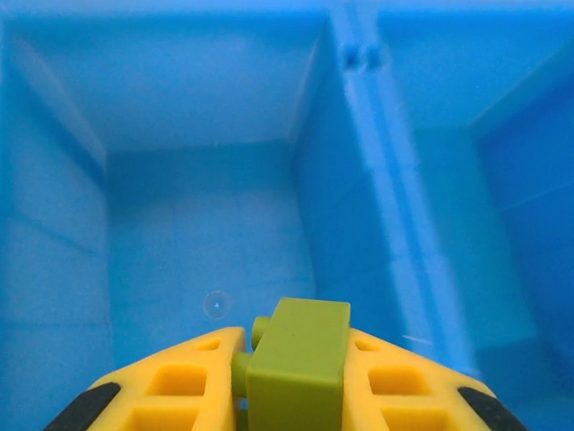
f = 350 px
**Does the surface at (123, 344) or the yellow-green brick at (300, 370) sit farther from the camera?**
surface at (123, 344)

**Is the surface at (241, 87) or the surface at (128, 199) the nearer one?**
surface at (241, 87)

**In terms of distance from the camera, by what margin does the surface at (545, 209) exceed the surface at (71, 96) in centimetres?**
5.2

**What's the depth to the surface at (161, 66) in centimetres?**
17.0

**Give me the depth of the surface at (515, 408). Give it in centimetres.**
22.6

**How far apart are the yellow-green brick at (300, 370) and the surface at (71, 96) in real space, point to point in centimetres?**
17.9

